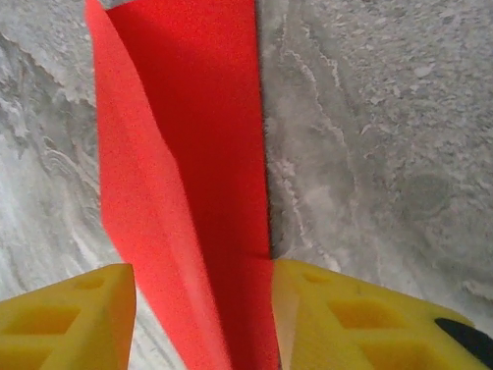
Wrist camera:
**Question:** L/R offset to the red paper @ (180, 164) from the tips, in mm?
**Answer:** 9 mm to the left

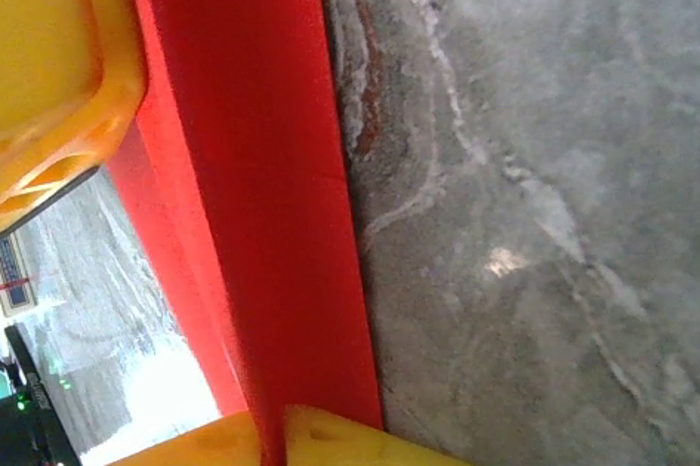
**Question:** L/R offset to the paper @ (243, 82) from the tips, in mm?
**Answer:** 5 mm to the left

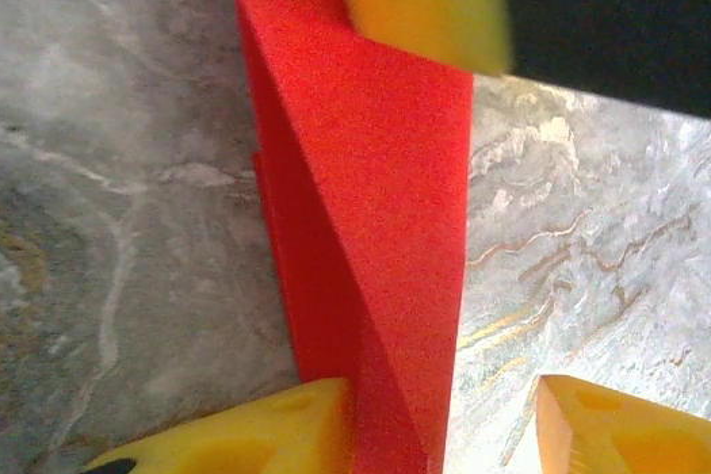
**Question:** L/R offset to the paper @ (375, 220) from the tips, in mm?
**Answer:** 11 mm to the left

